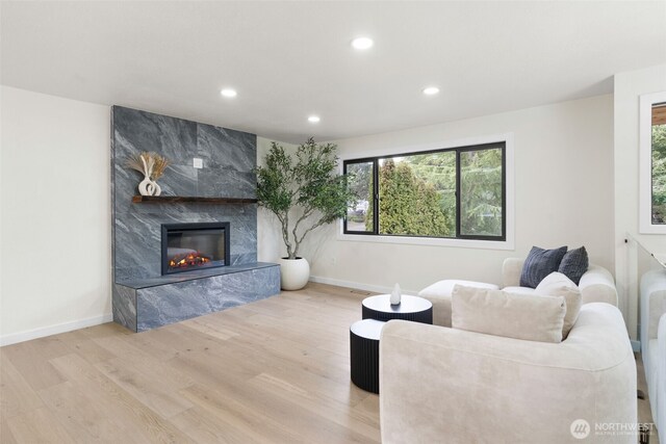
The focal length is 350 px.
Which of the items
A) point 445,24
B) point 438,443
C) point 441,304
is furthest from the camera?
point 441,304

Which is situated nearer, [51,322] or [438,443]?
[438,443]

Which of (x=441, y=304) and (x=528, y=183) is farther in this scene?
(x=528, y=183)

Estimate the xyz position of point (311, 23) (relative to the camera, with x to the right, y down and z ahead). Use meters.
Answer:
(-0.13, -1.23, 2.17)

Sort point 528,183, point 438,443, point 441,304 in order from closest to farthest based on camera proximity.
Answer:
point 438,443 < point 441,304 < point 528,183

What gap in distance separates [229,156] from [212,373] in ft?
10.6

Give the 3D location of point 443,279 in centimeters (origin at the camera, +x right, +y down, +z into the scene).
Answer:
(146, 75, 464)

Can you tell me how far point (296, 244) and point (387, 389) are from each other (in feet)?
14.4

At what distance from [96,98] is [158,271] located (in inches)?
78.6

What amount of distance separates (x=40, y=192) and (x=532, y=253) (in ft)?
16.1

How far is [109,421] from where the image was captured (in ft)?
6.70

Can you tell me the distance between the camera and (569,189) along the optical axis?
12.3ft

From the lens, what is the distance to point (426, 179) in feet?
16.8

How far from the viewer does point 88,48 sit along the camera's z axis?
98.3 inches

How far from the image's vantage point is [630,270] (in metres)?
2.98

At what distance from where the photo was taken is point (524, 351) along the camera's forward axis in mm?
1315

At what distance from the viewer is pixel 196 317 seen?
4020mm

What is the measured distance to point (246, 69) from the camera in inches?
113

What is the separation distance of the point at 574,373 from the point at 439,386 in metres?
0.48

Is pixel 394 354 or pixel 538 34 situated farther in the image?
pixel 538 34

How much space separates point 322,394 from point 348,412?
0.84ft

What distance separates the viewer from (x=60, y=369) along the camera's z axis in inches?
107

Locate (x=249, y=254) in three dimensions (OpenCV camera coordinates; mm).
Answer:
(-1274, 491, 5352)
